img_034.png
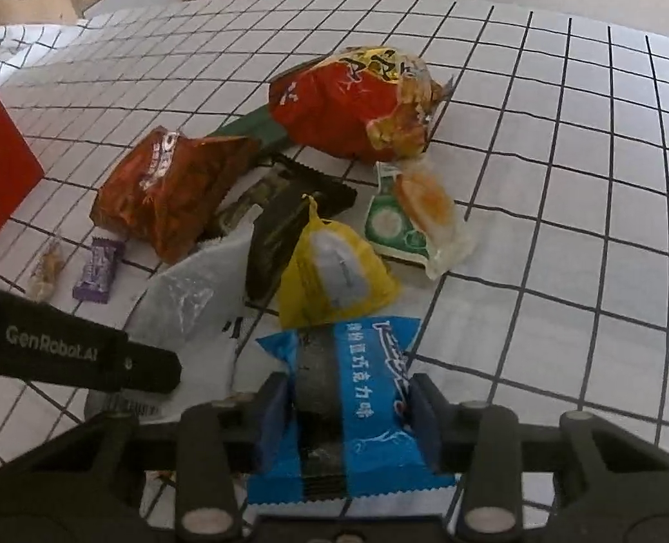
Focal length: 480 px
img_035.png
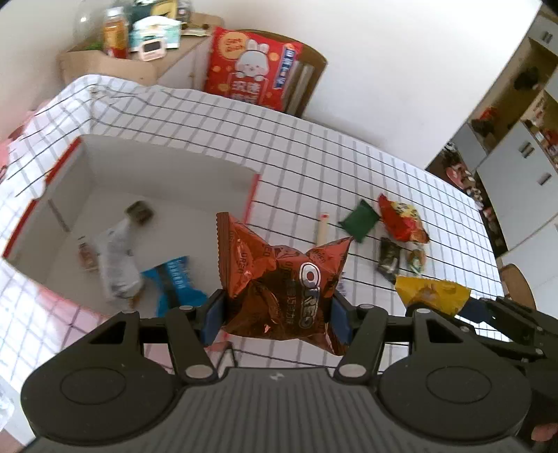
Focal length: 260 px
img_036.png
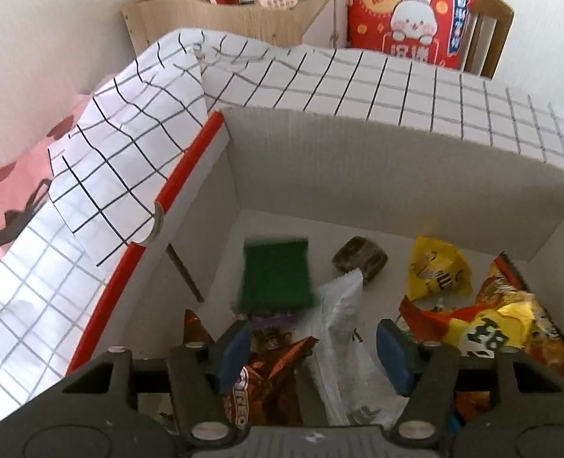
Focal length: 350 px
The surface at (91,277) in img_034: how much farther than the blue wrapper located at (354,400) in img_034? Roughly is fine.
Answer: 5 inches
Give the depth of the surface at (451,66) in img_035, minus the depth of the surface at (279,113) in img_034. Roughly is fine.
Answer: 22 inches
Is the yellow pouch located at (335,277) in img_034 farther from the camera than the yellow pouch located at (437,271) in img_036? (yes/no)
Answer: no
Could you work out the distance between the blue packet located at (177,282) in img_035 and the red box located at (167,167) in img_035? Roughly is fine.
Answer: 6 inches
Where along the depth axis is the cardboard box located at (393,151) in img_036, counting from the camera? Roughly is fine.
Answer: 9 inches
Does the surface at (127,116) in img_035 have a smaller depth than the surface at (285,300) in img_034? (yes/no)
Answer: no
